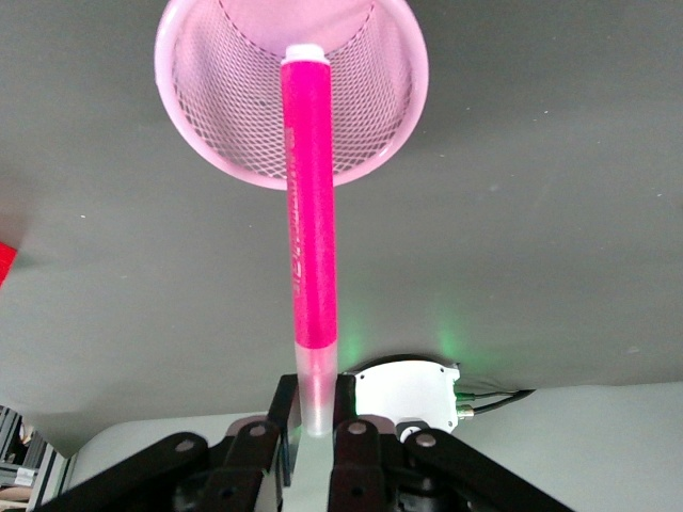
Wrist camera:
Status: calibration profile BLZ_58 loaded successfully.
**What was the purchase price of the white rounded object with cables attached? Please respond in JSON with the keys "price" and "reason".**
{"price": null, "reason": "The purchase price cannot be determined from the photo."}

**The marker at (310, 212) and the pink cup at (396, 117): which is further from the camera?**
the pink cup

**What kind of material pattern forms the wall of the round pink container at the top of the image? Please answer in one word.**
Mesh

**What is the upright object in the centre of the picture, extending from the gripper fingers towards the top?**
It is a pink marker.

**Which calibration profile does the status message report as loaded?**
Profile BLZ_58

**Find the depth of point (94, 25).**
about 20.8 cm

**Distance of point (241, 427) from the lens?**
about 12.2 cm

